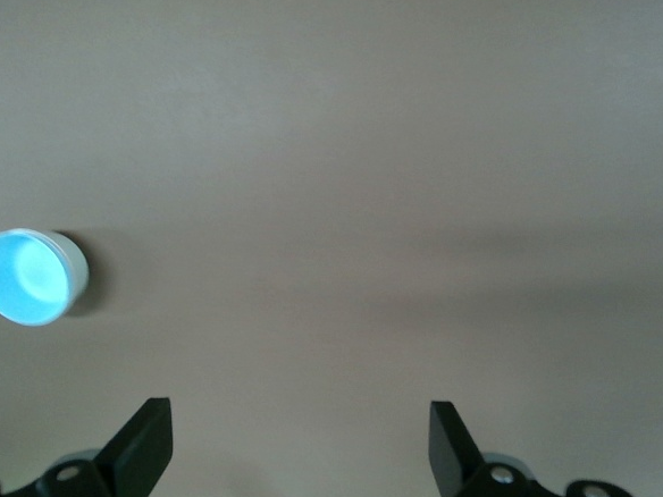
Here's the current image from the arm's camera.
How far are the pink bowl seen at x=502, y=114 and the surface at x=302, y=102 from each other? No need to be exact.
I don't see the pink bowl anywhere in the frame.
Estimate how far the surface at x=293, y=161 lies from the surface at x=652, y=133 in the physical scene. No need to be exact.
approx 0.41m
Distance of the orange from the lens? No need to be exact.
This photo doesn't show any orange.
